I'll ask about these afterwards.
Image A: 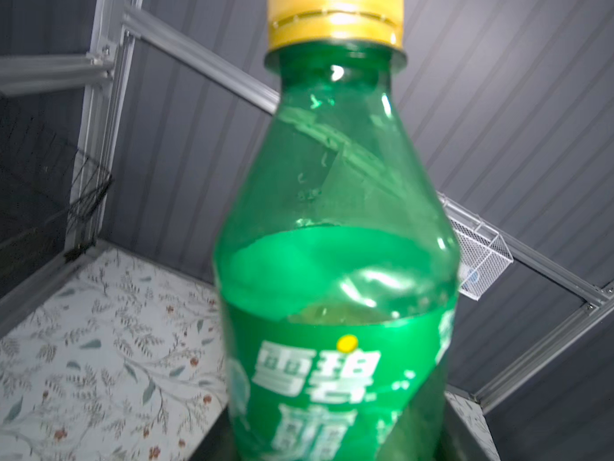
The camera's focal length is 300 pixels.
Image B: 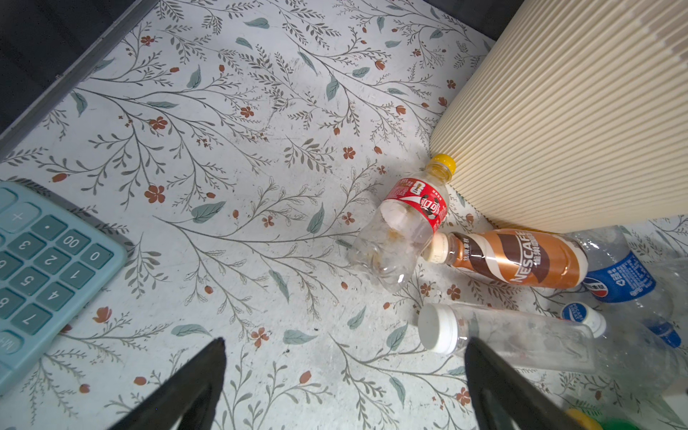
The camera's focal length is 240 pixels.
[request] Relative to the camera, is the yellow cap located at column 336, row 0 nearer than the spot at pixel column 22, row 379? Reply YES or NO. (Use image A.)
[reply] YES
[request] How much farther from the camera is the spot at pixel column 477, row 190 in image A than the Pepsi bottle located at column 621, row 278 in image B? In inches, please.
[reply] 13.2
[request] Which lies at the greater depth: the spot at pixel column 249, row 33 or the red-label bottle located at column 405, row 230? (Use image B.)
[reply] spot at pixel column 249, row 33
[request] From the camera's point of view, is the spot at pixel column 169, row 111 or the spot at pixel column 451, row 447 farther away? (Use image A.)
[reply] spot at pixel column 169, row 111
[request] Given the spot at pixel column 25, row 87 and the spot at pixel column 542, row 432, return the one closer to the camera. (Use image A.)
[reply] spot at pixel column 25, row 87
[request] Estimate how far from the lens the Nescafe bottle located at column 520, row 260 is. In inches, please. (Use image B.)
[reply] 9.7
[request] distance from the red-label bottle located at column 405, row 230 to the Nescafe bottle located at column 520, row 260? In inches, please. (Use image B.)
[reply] 5.1
